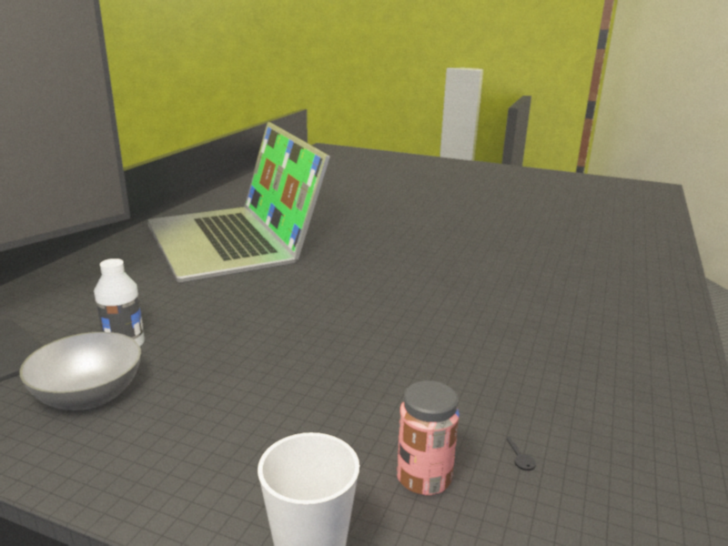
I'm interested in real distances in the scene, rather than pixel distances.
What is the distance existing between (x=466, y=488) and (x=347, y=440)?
0.152 meters

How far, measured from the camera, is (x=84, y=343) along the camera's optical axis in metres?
0.851

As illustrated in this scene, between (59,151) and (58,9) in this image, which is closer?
(58,9)

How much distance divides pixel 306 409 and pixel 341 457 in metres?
0.231

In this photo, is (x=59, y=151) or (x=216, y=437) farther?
(x=59, y=151)

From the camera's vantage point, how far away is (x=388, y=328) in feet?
3.255

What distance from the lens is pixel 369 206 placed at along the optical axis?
5.101 feet

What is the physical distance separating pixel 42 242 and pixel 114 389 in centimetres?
59.7

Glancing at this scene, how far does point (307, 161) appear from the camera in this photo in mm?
1224

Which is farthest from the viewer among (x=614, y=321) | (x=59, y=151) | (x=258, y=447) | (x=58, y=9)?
(x=614, y=321)

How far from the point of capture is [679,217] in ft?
5.024

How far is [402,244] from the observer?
4.343 ft

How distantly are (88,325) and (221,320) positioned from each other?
0.679ft

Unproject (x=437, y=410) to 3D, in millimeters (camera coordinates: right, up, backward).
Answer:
(73, -138, -616)

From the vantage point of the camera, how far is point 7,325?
95.3 cm

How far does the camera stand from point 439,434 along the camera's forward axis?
0.624 metres

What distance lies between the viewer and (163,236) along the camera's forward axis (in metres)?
1.303

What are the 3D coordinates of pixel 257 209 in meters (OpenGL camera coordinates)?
(-0.243, 0.145, -1.411)

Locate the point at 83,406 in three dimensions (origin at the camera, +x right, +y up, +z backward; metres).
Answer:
(-0.343, -0.163, -0.753)

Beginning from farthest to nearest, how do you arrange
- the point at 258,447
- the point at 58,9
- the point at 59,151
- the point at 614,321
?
the point at 614,321 → the point at 59,151 → the point at 58,9 → the point at 258,447

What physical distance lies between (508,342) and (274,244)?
544 mm

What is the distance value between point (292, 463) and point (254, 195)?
95.4 cm
